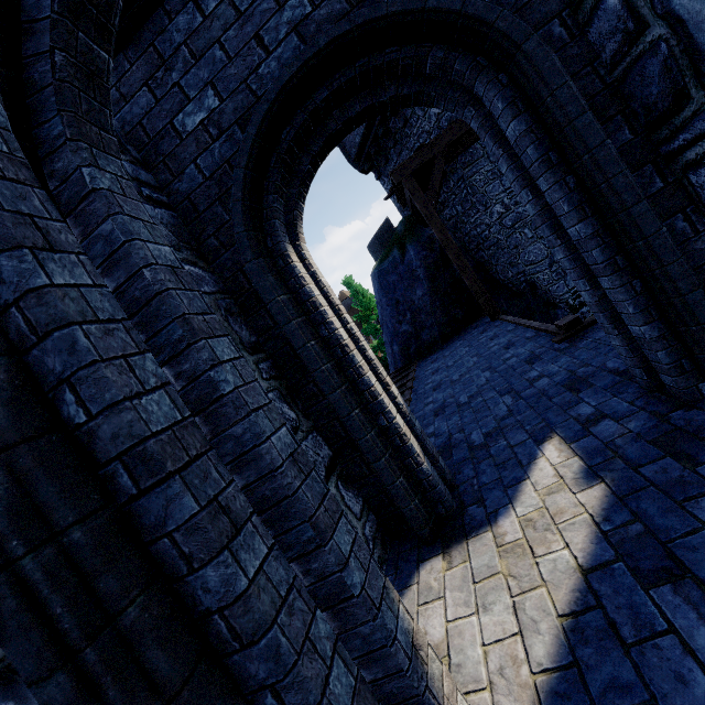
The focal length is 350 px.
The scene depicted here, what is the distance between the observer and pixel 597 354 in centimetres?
388

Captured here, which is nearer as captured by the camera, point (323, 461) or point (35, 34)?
point (35, 34)

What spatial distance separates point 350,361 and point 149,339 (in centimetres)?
171

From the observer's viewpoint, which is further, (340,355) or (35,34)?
(340,355)

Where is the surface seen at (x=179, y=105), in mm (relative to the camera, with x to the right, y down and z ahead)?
(-1364, -1944, 2771)

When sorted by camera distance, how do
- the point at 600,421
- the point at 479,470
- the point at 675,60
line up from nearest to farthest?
the point at 675,60 < the point at 600,421 < the point at 479,470

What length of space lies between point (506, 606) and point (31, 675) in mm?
1916

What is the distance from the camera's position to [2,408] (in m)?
0.72

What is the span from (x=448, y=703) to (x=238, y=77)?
3750 millimetres

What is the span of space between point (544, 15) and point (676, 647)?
3295 millimetres

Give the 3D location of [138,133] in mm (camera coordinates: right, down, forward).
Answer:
(-1749, -1785, 2877)

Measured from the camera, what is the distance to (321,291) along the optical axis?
3.05m

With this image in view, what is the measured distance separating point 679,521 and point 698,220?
1812 mm

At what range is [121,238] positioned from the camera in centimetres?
111

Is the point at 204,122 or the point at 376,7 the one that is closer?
the point at 376,7

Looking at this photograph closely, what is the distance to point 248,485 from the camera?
1143 mm

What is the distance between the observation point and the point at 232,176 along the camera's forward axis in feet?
8.26

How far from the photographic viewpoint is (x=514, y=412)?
3.77m

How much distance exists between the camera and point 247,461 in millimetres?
1130

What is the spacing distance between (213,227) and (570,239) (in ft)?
9.05

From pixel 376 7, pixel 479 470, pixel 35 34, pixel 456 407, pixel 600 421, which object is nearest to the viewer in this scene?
pixel 35 34

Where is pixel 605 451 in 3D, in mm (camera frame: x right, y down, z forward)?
(1717, 670, 2395)

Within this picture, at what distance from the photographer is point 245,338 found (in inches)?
108
